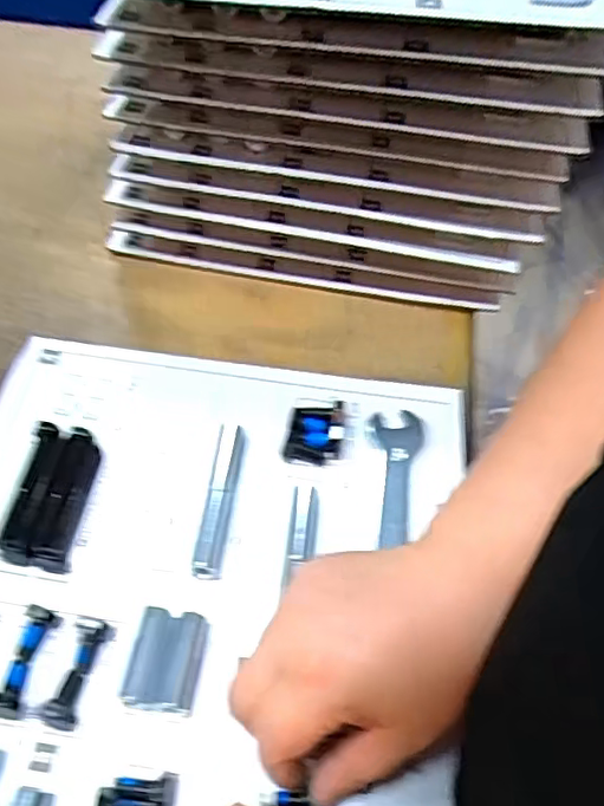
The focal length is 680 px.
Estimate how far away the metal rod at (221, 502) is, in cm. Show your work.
Edges: (235, 427), (203, 578)
Real size ≈ 8.6 cm
Size in pixels = √((235 - 203)² + (578 - 427)²) = 154 px
Distance = focal length · real size / size in pixels = 680 · 8.6 / 154 = 38.0 cm
